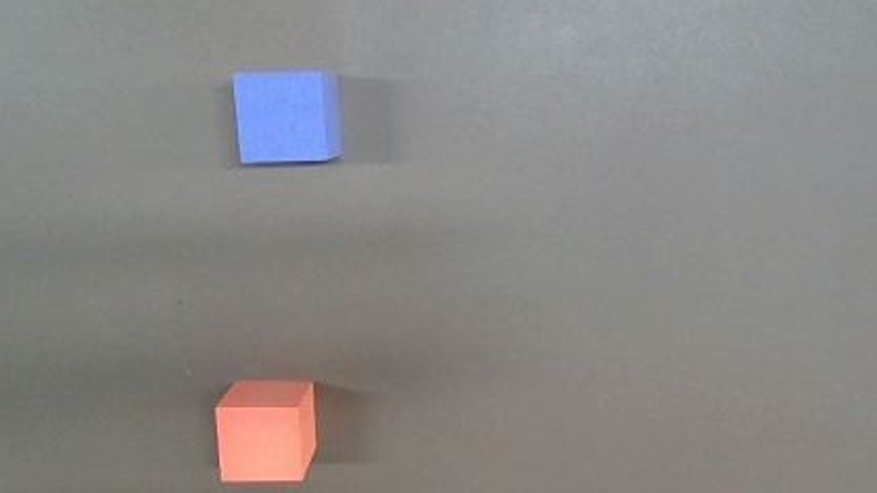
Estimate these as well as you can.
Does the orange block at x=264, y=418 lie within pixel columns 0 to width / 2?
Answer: Yes.
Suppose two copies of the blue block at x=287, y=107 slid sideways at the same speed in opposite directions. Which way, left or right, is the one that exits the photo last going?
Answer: Right.
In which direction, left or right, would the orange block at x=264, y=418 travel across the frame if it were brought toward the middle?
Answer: Right.
